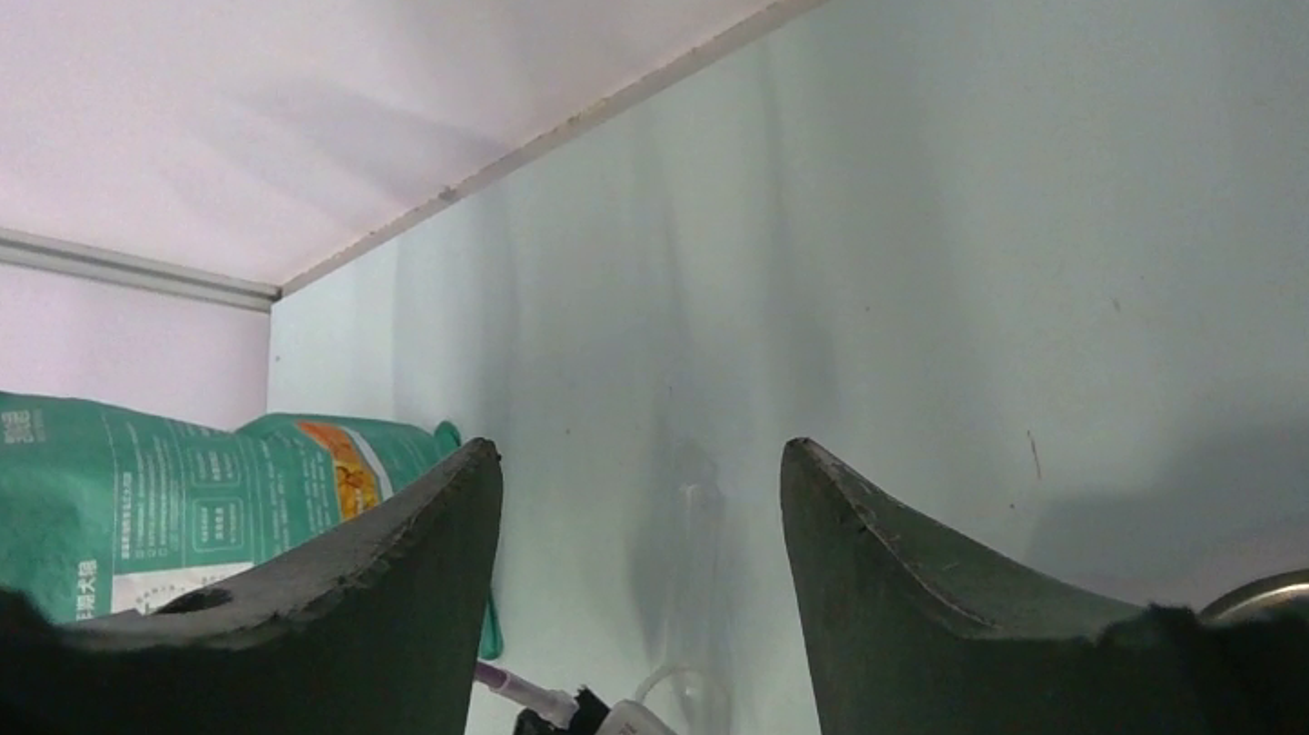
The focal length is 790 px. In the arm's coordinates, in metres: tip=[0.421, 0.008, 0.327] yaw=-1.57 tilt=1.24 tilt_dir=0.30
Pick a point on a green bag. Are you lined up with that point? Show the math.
Green bag: at (77, 501)
Spot straight below the gripper: (1065, 508)
Offset right in the picture: about -0.418 m
Offset up in the picture: about 0.008 m
Picture right, in the arm's axes = (cos(yaw), sin(yaw)) = (cos(-1.57), sin(-1.57)) = (0.001, -1.000)
Picture up, in the arm's axes = (-sin(yaw), cos(yaw)) = (1.000, 0.001)
Move = offset right * picture right + offset up * picture up = -0.418 * (0.001, -1.000) + 0.008 * (1.000, 0.001) = (0.008, 0.418) m
Target = tip + move = (0.421, 0.008) + (0.008, 0.418) = (0.429, 0.426) m
Length of the move = sqrt(0.008^2 + 0.418^2) = 0.418 m
Lined up (within 0.02 m)? 0.418 >= 0.02, so no
